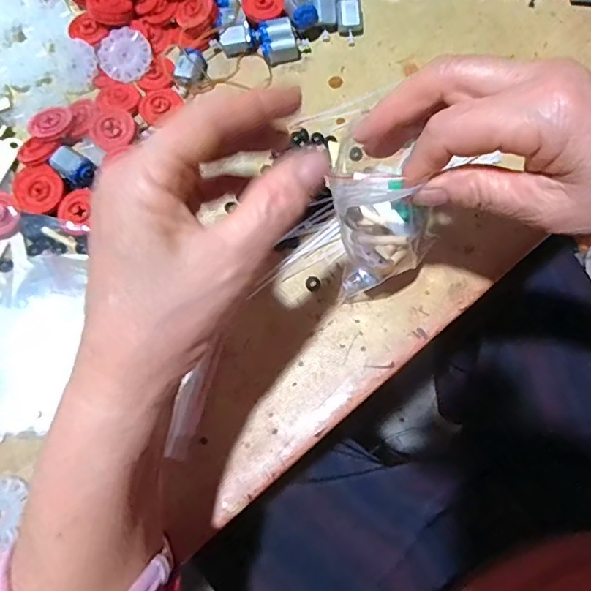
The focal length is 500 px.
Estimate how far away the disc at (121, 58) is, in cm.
38.9
